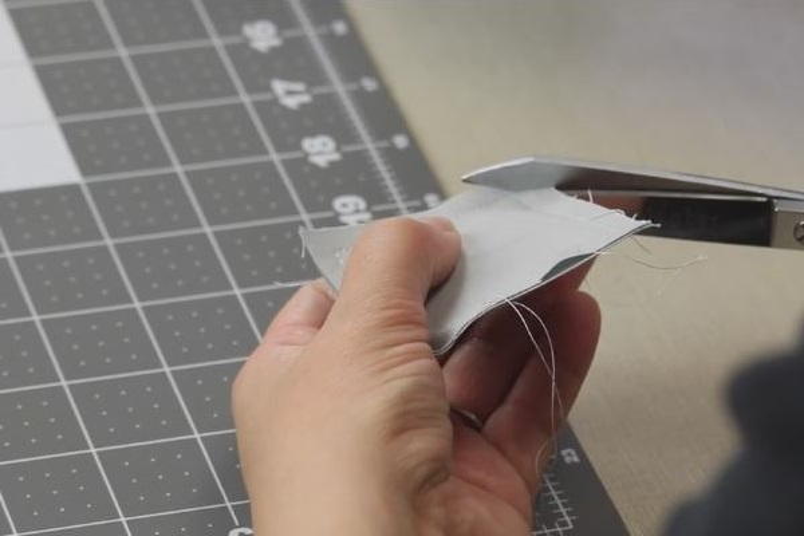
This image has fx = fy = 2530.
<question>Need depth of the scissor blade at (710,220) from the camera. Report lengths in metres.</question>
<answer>Relative to the camera, the scissor blade at (710,220) sits at a depth of 0.656 m.</answer>
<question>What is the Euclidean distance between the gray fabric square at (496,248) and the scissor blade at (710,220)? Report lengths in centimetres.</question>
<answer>The direct distance between the gray fabric square at (496,248) and the scissor blade at (710,220) works out to 5.8 cm.</answer>
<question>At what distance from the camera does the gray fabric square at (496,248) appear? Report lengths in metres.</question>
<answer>The camera sees the gray fabric square at (496,248) at a depth of 0.641 m.</answer>
